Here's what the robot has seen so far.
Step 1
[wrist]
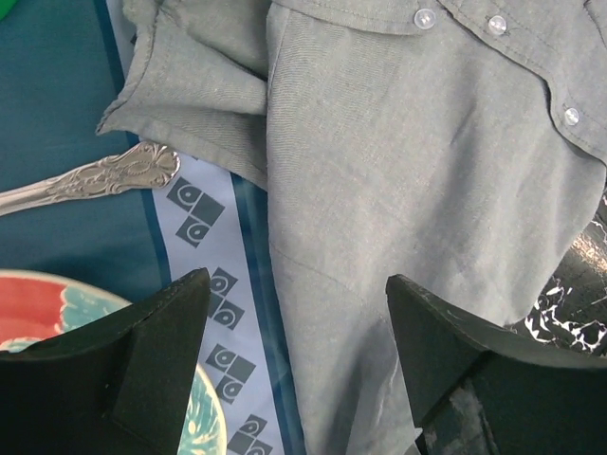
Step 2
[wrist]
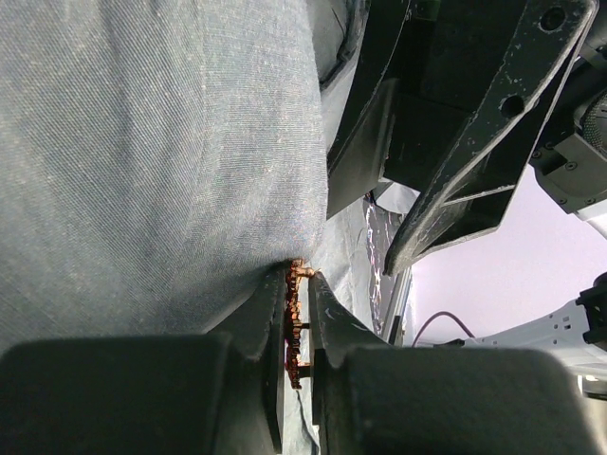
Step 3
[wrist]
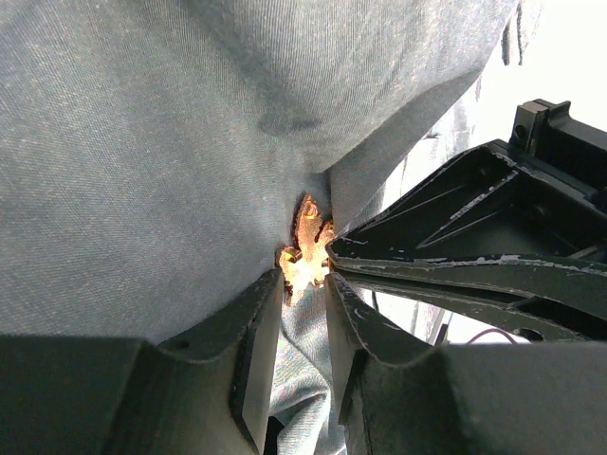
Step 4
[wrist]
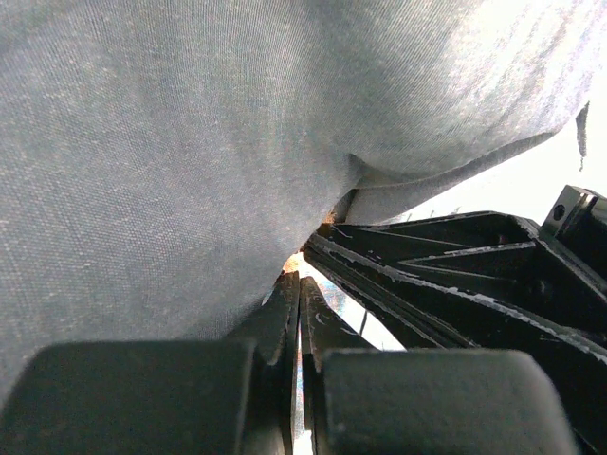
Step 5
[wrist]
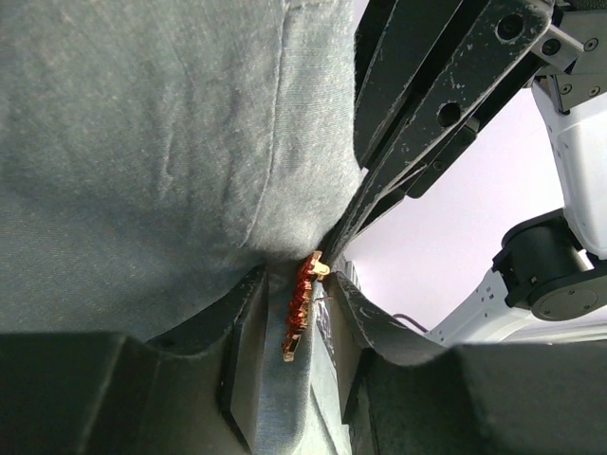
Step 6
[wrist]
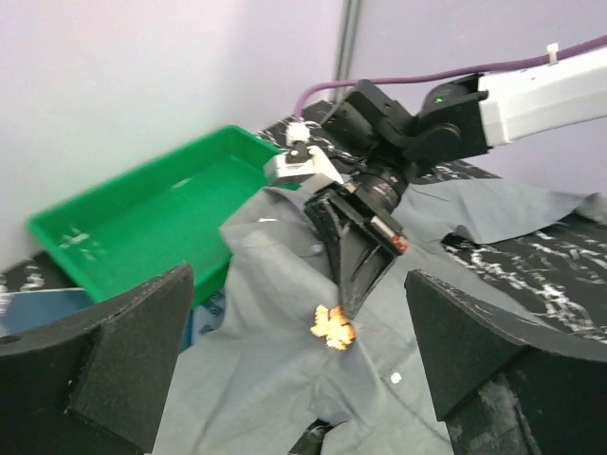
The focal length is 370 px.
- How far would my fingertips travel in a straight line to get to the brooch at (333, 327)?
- Roughly 218 mm.
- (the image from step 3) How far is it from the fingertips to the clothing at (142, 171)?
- My estimate: 78 mm.
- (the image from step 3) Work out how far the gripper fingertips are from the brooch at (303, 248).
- My estimate: 16 mm.
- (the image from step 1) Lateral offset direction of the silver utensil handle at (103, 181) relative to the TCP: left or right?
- For the silver utensil handle at (103, 181), it's left.
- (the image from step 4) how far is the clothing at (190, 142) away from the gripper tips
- 76 mm from the fingertips.
